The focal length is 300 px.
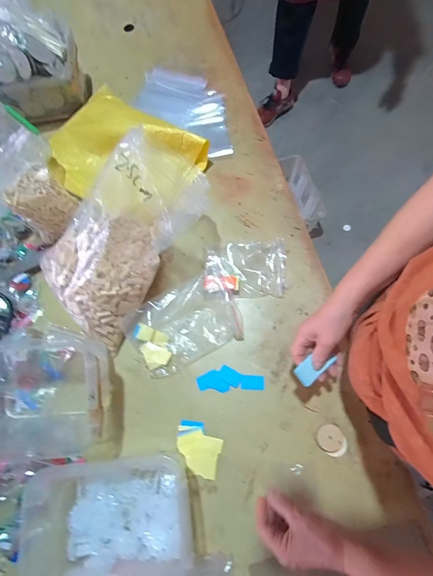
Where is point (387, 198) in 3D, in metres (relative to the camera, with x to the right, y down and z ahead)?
(0.825, -0.428, 1.454)

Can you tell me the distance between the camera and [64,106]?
776 millimetres

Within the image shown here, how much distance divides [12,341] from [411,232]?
704mm

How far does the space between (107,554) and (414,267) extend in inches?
24.90

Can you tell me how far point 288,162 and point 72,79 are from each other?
3.512 ft

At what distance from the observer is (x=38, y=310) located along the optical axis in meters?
0.648

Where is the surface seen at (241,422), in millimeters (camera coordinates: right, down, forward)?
(45, 251, 548)

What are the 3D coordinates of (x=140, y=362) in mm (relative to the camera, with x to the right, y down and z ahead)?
(-153, 151, 592)

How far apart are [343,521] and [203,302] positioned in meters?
0.442

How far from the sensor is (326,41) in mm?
1564

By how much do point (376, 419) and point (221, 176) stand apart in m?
0.583

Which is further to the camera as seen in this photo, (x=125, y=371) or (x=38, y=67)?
(x=38, y=67)

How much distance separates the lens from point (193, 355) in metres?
0.587

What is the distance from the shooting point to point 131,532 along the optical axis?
0.485 meters

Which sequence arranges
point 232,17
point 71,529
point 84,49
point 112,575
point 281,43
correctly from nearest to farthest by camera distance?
1. point 112,575
2. point 71,529
3. point 84,49
4. point 281,43
5. point 232,17

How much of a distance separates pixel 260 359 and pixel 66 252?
0.425 meters

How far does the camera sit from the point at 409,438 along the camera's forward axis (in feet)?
1.008

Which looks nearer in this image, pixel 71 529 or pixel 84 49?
pixel 71 529

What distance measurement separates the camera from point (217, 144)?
0.745 m

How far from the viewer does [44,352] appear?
0.587 meters

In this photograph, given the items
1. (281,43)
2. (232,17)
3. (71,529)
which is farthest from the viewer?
(232,17)

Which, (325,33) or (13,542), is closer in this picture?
(13,542)

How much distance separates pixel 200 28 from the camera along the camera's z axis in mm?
861
